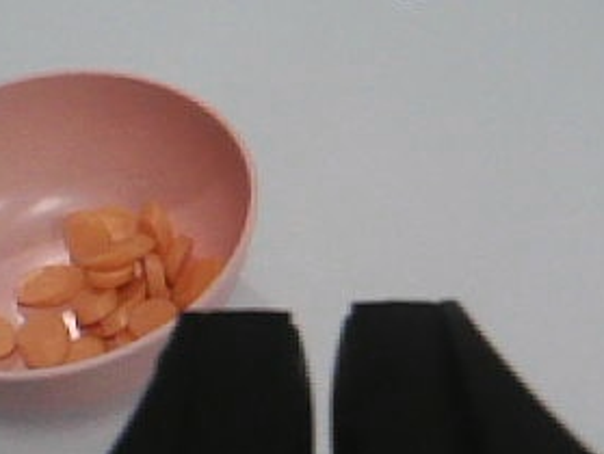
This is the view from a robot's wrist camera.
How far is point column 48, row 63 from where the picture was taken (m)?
0.489
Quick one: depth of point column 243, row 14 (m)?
0.516
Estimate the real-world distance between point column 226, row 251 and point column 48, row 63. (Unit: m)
0.159
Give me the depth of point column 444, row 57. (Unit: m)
0.496
